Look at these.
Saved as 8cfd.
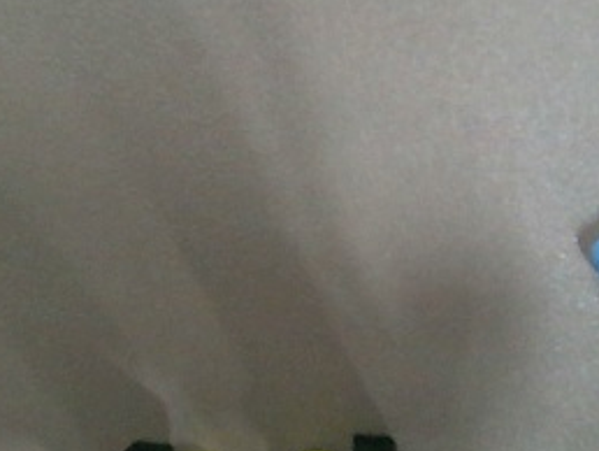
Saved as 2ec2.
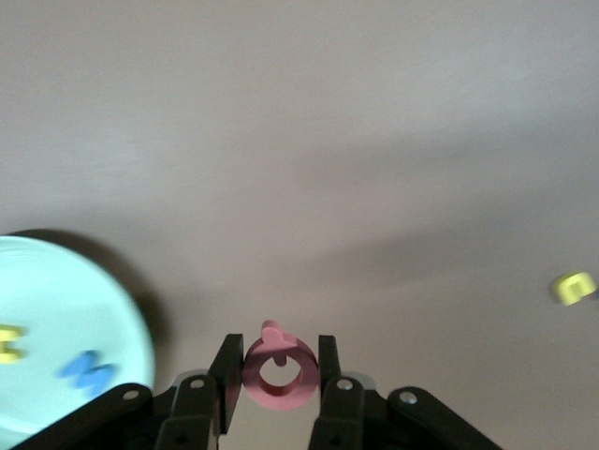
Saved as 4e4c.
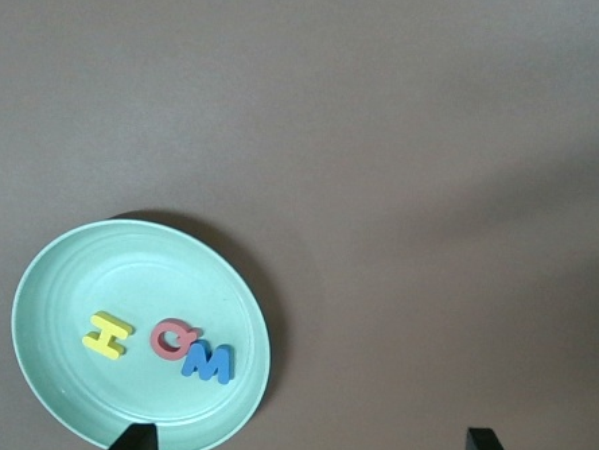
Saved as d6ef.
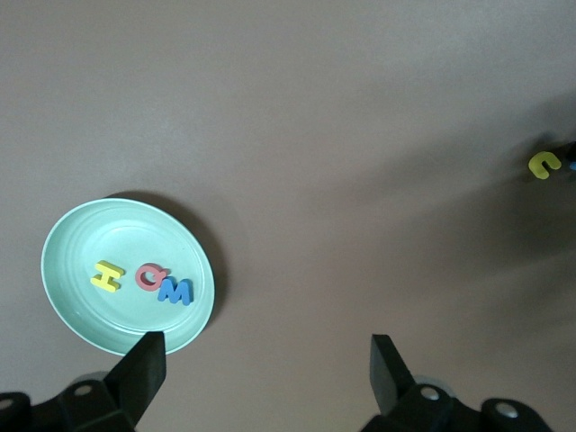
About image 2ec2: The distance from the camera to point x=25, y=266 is 11 in.
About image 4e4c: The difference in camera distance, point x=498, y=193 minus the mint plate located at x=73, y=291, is -2 in.
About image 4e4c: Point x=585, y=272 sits 14 in from the camera.
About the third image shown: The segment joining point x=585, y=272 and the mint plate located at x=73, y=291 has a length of 15 in.
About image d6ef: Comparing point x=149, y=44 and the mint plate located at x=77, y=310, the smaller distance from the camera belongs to point x=149, y=44.
